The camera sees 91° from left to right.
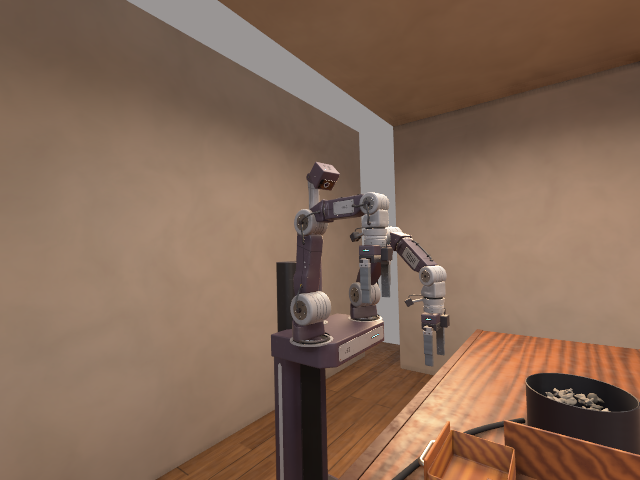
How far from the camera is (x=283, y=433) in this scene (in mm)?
1224

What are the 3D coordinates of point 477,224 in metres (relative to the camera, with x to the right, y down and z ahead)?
(1.473, -0.145, 2.960)

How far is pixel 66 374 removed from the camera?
150.2 cm

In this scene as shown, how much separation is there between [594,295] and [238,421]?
2866 mm

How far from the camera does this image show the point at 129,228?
68.83 inches

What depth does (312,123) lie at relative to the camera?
3.13 metres

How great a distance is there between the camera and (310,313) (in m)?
1.00

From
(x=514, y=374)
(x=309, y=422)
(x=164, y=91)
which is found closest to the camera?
(x=309, y=422)

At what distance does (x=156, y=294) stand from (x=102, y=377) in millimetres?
476

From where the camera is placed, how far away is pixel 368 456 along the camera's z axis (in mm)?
865

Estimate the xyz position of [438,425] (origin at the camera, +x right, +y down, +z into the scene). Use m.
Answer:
(0.380, 0.595, 1.016)

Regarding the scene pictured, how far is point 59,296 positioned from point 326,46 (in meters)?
2.07

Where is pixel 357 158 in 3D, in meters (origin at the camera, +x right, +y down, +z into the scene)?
(0.454, -0.986, 3.830)

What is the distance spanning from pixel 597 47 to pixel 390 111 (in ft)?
4.98

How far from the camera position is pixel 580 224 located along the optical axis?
8.253 feet

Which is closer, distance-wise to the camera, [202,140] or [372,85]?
[202,140]

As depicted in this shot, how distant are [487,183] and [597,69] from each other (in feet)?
3.59

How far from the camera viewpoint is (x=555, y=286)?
8.552ft

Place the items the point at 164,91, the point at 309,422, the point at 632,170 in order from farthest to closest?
the point at 632,170, the point at 164,91, the point at 309,422

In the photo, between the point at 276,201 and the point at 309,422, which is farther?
the point at 276,201

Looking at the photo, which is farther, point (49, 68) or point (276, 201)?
point (276, 201)

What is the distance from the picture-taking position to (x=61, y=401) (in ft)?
4.87

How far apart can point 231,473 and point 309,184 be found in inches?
68.78
